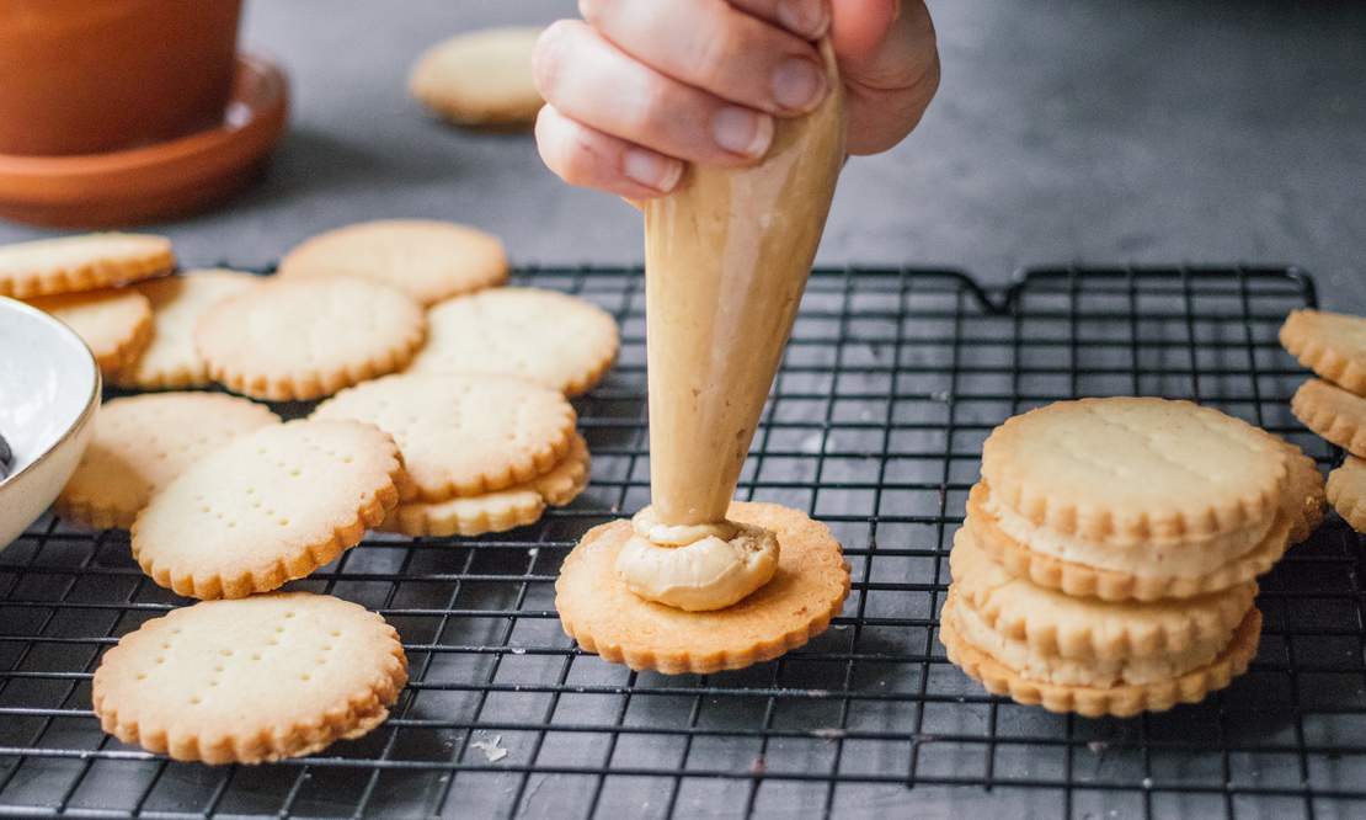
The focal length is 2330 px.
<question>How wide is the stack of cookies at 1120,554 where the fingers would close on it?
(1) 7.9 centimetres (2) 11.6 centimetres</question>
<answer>1</answer>
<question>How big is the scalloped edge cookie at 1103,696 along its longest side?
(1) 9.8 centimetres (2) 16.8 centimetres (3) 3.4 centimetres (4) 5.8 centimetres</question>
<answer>4</answer>
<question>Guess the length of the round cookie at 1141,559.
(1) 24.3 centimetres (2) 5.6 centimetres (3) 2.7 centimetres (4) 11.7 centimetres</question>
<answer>2</answer>
